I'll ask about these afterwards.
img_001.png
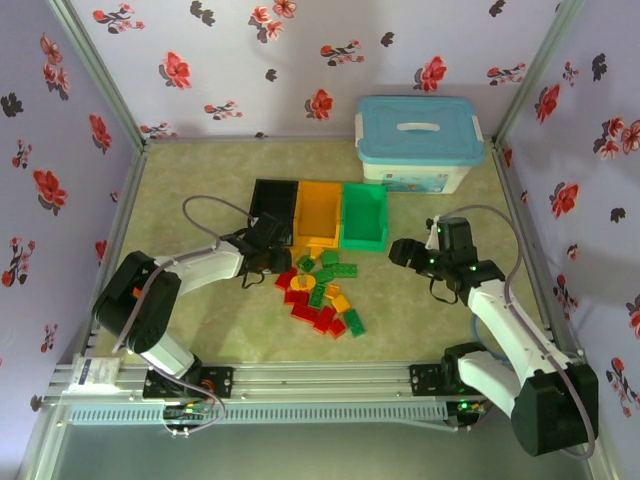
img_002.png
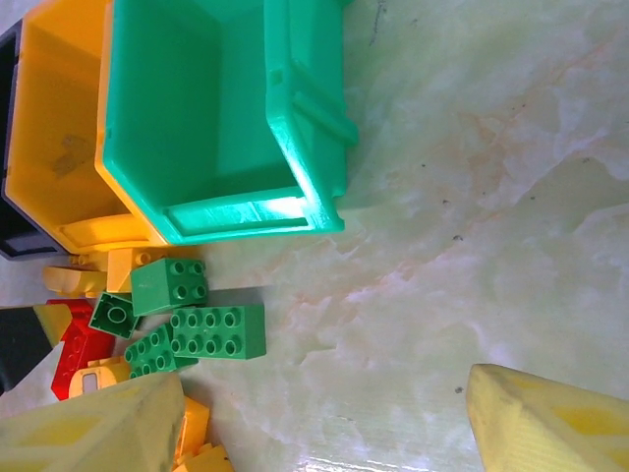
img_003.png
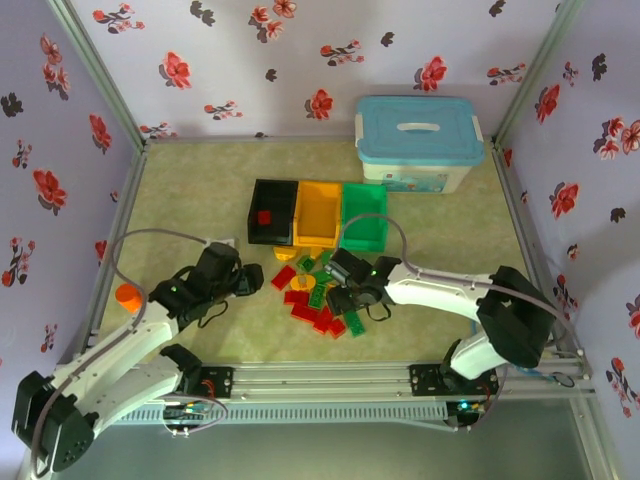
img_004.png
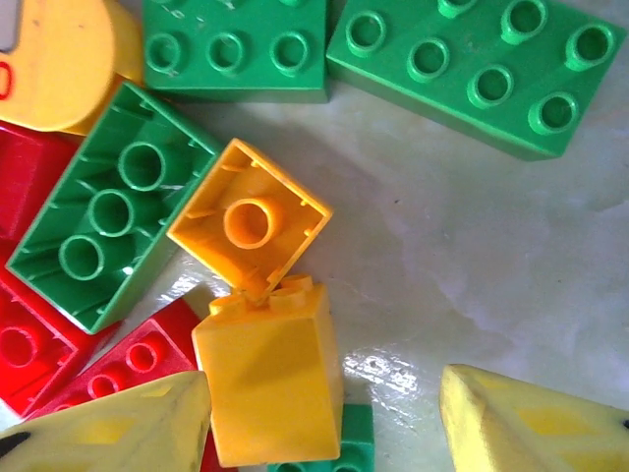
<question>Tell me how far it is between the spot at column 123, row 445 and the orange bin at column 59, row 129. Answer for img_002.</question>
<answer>Best guess: 0.307 m.</answer>
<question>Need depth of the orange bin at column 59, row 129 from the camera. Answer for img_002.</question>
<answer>The depth is 0.295 m.</answer>
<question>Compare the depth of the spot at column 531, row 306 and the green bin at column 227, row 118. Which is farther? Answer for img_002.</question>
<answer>It would be the green bin at column 227, row 118.</answer>
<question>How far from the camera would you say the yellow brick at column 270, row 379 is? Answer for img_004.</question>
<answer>I'd estimate 0.098 m.</answer>
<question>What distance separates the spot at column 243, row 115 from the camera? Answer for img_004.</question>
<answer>0.117 m, roughly.</answer>
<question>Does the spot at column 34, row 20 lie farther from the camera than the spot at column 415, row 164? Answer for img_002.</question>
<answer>Yes.</answer>
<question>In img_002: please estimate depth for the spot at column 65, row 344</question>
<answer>Estimated at 0.326 m.</answer>
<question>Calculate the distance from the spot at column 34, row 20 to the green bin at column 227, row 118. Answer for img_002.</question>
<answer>Close to 0.165 m.</answer>
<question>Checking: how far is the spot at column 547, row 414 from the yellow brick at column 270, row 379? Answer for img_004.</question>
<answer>Estimated: 0.062 m.</answer>
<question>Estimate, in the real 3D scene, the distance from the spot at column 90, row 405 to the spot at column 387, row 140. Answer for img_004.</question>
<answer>Just about 0.098 m.</answer>
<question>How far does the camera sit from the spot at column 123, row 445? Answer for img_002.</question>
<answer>0.068 m from the camera.</answer>
